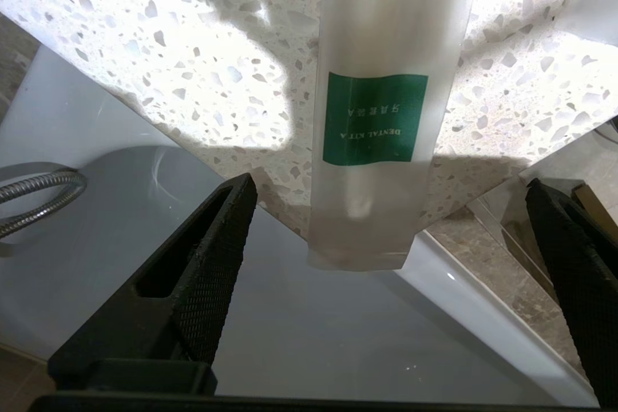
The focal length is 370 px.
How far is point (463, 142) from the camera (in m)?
0.120
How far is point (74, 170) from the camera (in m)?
0.420
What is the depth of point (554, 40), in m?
0.099
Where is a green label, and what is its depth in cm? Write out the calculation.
Pixel: (373, 105)
Endpoints: (325, 119), (419, 121)
Size in pixels = √((419 − 325)² + (121 − 119)²) = 94 px
True size ≈ 2.8 cm
Distance from the camera = focal length × true size / size in pixels = 370 × 2.8 / 94 = 11.0 cm
